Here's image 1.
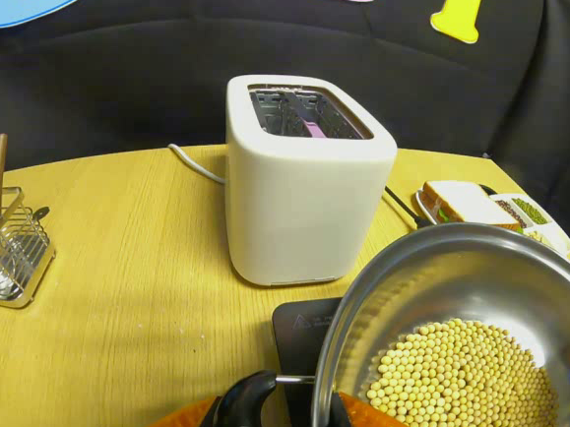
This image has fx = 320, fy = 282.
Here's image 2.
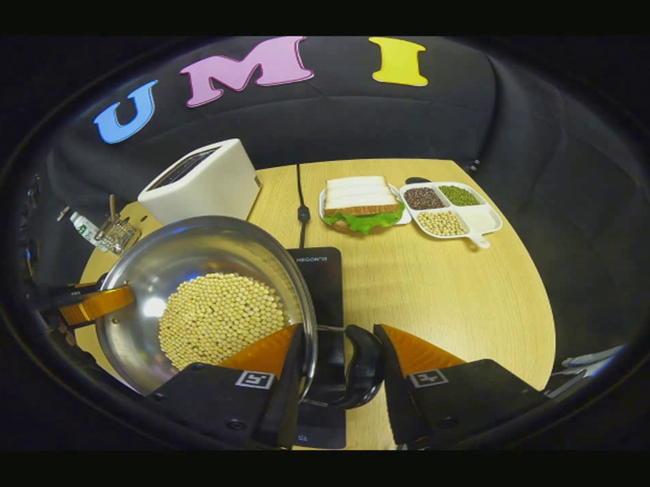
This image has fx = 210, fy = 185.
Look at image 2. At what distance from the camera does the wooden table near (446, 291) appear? roughly 20.6 cm
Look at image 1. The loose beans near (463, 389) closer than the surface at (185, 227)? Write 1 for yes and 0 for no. 1
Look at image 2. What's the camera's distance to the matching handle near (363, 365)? roughly 9.2 cm
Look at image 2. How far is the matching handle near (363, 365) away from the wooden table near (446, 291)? roughly 16.8 cm
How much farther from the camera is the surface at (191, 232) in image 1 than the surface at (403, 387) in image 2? 29.8 cm
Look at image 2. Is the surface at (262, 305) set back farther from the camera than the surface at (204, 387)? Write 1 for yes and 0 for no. 1
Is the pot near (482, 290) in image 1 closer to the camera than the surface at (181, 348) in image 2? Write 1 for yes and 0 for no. 0
